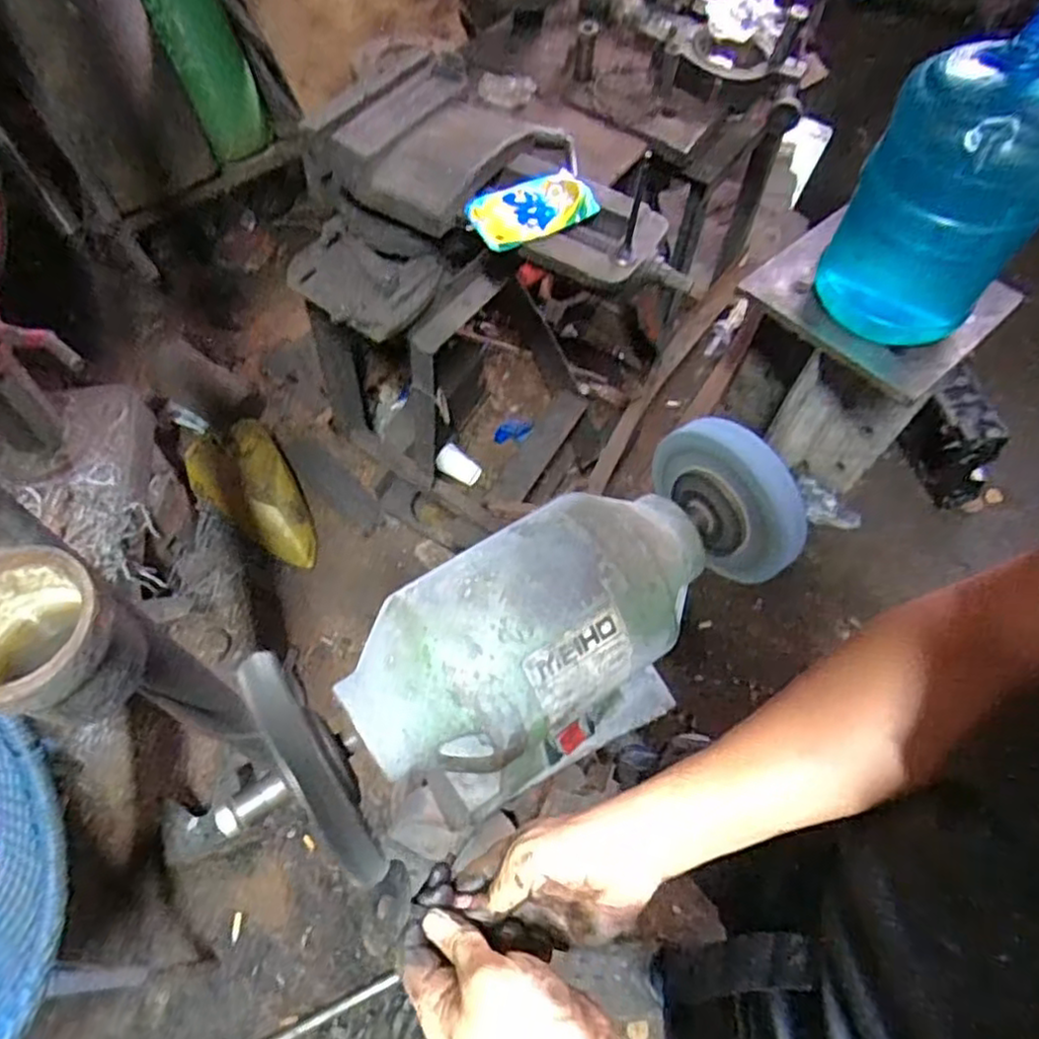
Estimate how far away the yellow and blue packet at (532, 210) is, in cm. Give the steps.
Endpoints: (471, 230), (592, 188)
True size: about 17.1 cm
Size in the image = sqrt((592 - 471)^2 + (230 - 188)^2) = 128 px
Focal length: about 700 px
Depth = focal length * true size / size in the image = 700 * 17.1 / 128 = 93.5 cm
